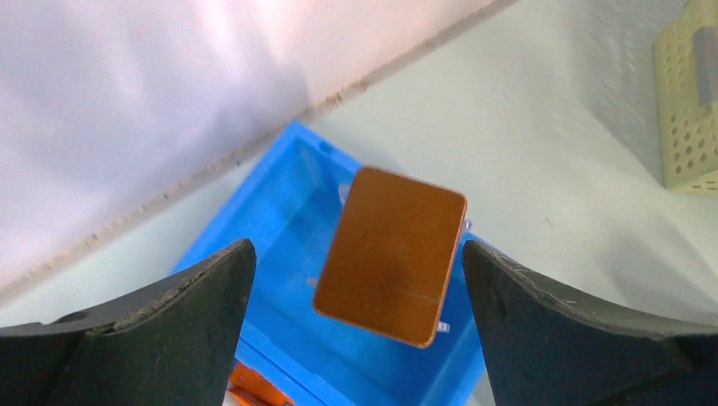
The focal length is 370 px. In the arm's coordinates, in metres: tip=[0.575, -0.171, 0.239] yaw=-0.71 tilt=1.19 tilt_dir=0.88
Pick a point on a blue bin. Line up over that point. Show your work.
Blue bin: at (333, 364)
Going straight down, the gripper lands at: (361, 261)
Gap right in the image: about -0.035 m
Gap up in the image: about -0.065 m
Image right, in the arm's axes = (cos(yaw), sin(yaw)) = (cos(-0.71), sin(-0.71)) = (0.758, -0.652)
Image up, in the arm's axes = (-sin(yaw), cos(yaw)) = (0.652, 0.758)
Move = gap right * image right + gap up * image up = -0.035 * (0.758, -0.652) + (-0.065) * (0.652, 0.758) = (-0.069, -0.026) m
New position = tip + move = (0.575, -0.171) + (-0.069, -0.026) = (0.506, -0.197) m
Distance to move = sqrt((-0.069)^2 + (-0.026)^2) = 0.074 m
Lined up before moving (within 0.02 m)? 0.074 >= 0.02, so no
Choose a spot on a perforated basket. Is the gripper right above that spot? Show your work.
Perforated basket: at (687, 44)
Going straight down, the gripper lands at: (361, 261)
Gap right in the image: about 0.332 m
Gap up in the image: about 0.242 m
Image right, in the arm's axes = (cos(yaw), sin(yaw)) = (cos(-0.71), sin(-0.71)) = (0.758, -0.652)
Image up, in the arm's axes = (-sin(yaw), cos(yaw)) = (0.652, 0.758)
Move = gap right * image right + gap up * image up = 0.332 * (0.758, -0.652) + 0.242 * (0.652, 0.758) = (0.409, -0.033) m
New position = tip + move = (0.575, -0.171) + (0.409, -0.033) = (0.984, -0.204) m
Distance to move = sqrt(0.409^2 + (-0.033)^2) = 0.410 m
Lined up (within 0.02 m)? 0.410 >= 0.02, so no
